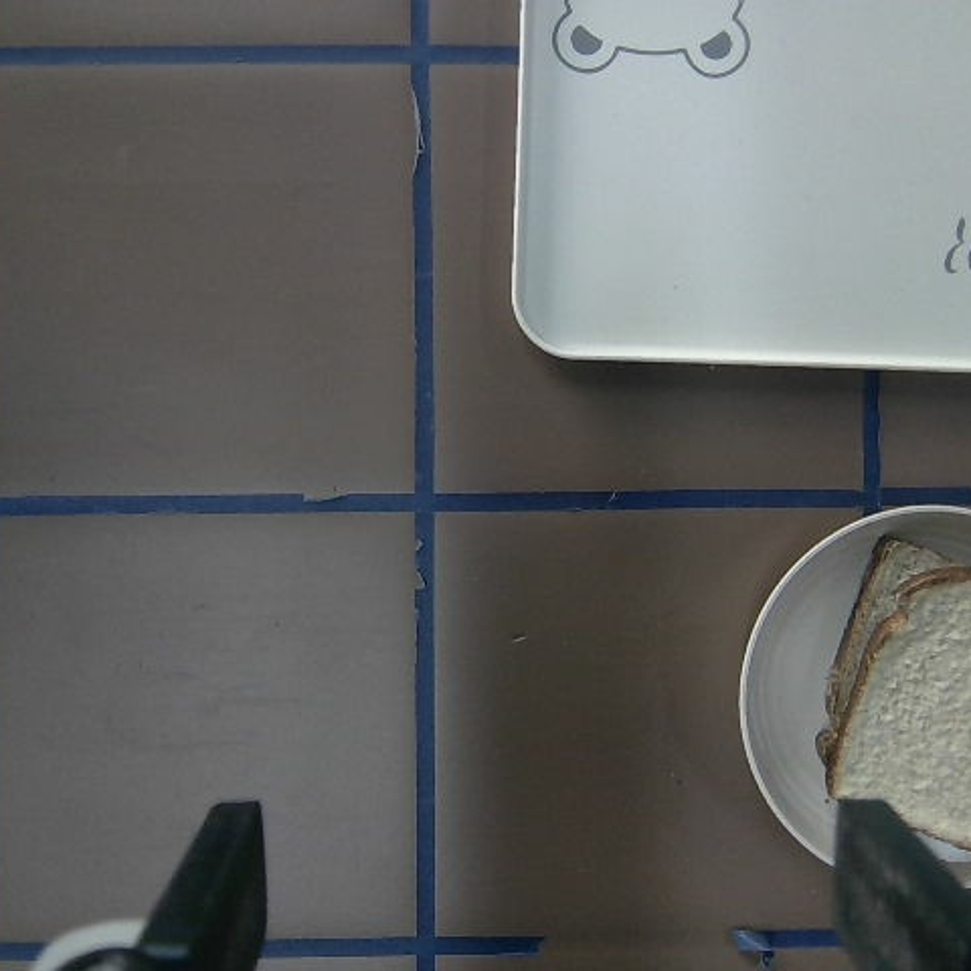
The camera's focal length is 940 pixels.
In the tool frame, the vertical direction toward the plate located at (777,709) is down.
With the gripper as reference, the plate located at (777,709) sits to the right.
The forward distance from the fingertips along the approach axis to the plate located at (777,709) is 0.327m.
